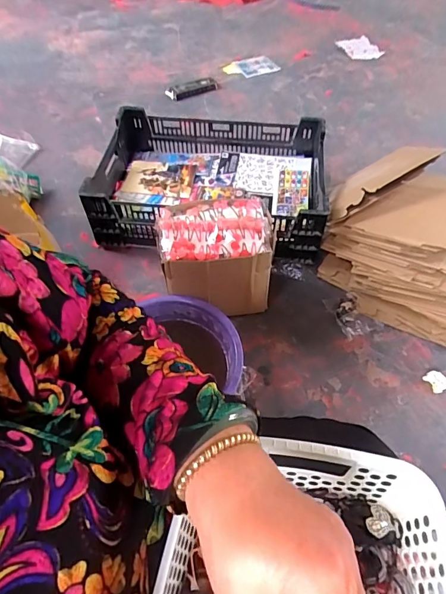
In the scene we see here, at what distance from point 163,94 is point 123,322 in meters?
1.580

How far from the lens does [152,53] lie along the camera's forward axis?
1811 millimetres

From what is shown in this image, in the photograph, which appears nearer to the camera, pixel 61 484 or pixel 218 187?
pixel 61 484

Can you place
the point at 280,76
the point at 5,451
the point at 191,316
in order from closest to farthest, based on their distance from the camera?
1. the point at 5,451
2. the point at 191,316
3. the point at 280,76

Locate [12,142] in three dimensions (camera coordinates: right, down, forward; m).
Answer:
(-0.782, -0.576, 1.471)

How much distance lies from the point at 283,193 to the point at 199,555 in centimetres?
94.5

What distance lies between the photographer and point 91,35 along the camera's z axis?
2029 mm

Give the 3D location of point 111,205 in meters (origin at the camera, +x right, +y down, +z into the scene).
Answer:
(-0.280, -0.230, 0.992)

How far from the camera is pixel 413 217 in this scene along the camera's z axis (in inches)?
37.22

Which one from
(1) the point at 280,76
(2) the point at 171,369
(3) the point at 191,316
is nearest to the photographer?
(2) the point at 171,369

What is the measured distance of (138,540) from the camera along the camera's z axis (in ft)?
0.801

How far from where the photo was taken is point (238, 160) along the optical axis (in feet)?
3.995

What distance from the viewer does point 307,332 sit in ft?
3.097

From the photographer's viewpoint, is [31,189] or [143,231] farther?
[31,189]

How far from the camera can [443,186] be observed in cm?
91.8

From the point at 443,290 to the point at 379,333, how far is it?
6.57 inches

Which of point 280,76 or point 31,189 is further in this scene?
point 280,76

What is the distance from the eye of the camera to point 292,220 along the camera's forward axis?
3.107 feet

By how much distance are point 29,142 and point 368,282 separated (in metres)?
1.288

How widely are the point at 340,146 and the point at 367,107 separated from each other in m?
0.282

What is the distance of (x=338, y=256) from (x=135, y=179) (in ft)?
2.121

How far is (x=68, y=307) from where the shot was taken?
0.278m

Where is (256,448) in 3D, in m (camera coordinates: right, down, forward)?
(0.020, 0.091, 0.237)
